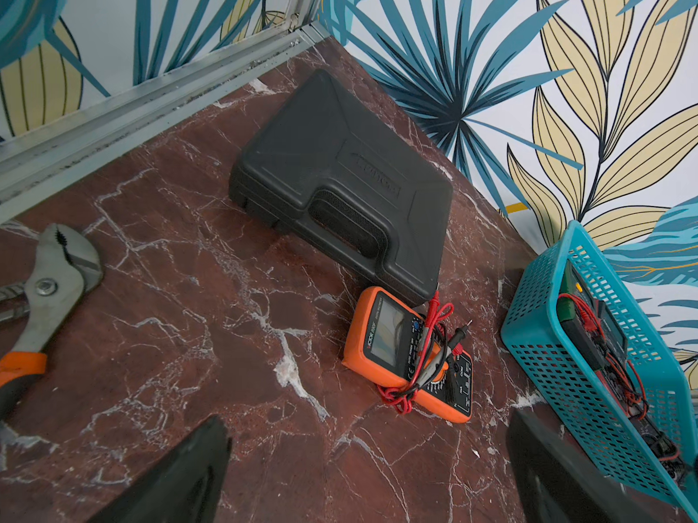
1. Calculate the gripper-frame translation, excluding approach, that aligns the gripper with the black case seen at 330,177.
Left: 4 centimeters, up: 3 centimeters.
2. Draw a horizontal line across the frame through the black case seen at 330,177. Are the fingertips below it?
Yes.
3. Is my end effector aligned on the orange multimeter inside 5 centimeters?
No.
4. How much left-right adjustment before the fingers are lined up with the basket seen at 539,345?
Right: 23 centimeters.
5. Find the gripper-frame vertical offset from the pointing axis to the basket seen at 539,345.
Down: 18 centimeters.
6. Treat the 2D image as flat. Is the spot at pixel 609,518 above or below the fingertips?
Below.
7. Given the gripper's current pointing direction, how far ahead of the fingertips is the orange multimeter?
About 15 centimeters.
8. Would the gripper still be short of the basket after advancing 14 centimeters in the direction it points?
Yes.
